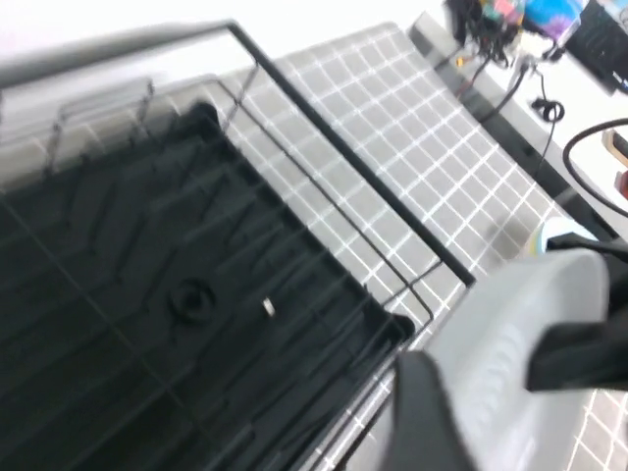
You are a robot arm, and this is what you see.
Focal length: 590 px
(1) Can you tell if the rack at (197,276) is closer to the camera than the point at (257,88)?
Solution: Yes
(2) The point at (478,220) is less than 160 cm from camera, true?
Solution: Yes
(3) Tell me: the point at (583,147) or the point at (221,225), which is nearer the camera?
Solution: The point at (221,225)
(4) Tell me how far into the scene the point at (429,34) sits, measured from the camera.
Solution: 104.5 cm
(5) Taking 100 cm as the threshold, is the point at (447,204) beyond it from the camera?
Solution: No
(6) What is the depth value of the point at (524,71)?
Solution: 101.6 cm
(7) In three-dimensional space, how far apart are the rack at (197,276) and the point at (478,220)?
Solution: 44.8 cm
